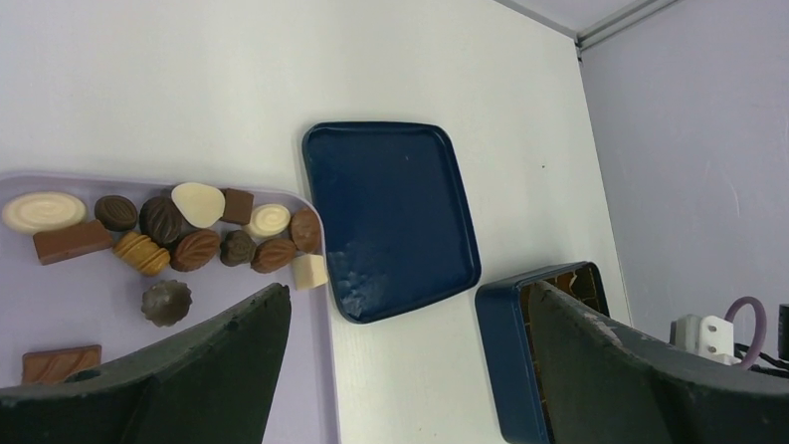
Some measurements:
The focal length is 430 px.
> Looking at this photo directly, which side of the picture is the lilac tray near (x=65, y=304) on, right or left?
Left
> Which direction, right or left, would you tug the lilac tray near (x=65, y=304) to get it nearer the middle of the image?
Right
